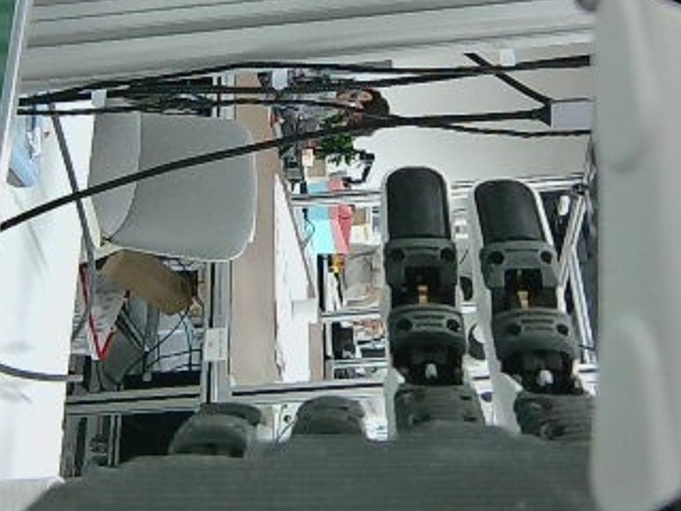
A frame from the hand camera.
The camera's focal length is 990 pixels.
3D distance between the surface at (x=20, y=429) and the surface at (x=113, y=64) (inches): 24
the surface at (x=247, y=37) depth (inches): 21
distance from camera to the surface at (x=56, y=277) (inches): 46
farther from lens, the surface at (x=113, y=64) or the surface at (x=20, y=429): surface at (x=20, y=429)
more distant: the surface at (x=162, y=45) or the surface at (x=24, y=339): surface at (x=24, y=339)
